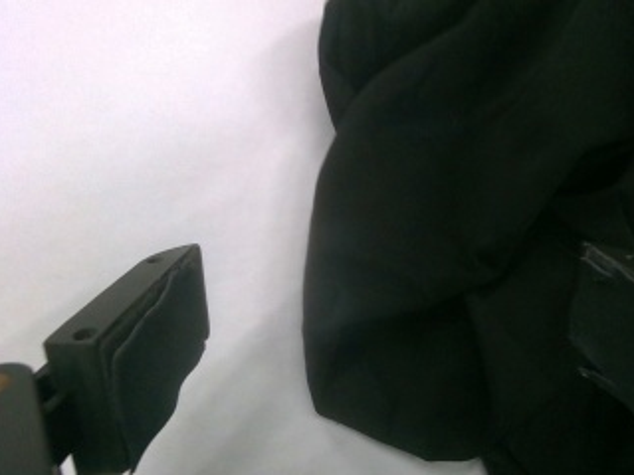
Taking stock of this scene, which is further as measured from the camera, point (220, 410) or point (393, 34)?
point (393, 34)

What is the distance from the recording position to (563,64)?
0.11 metres

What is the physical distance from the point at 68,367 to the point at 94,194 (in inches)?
4.23

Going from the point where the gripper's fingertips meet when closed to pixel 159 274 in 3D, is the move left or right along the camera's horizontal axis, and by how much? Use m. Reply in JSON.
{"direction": "left", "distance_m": 0.045}

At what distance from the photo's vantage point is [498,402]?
112mm

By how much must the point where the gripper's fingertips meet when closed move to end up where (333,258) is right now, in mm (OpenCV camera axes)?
(-12, -2, 6)

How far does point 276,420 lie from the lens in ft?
0.40

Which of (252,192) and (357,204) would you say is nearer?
(357,204)

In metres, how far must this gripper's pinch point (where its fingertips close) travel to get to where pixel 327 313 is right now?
0.02

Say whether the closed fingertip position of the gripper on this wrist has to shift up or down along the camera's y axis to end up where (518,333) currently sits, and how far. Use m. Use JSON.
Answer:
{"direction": "down", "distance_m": 0.021}

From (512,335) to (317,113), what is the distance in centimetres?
11.6

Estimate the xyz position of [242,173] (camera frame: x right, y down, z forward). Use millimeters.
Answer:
(-27, -24, 163)

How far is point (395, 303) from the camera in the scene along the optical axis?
0.362ft

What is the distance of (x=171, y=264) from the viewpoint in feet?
0.27

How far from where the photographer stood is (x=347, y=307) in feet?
0.37

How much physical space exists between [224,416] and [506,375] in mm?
79

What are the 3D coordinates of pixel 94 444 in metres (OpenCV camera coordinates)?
(-0.031, 0.029, 0.062)

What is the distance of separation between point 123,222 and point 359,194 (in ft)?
0.27

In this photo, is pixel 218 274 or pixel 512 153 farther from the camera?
pixel 218 274

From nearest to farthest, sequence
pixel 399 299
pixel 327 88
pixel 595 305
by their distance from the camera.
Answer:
pixel 595 305, pixel 399 299, pixel 327 88

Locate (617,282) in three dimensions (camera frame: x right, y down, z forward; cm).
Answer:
(5.3, 0.8, 7.2)

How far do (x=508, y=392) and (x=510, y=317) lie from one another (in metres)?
0.02

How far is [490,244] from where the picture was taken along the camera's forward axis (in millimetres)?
118

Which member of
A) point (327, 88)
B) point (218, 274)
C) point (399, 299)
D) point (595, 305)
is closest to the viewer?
point (595, 305)

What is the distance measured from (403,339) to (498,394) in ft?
0.10

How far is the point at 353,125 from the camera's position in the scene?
0.445 ft

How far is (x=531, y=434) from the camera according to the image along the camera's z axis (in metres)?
0.11
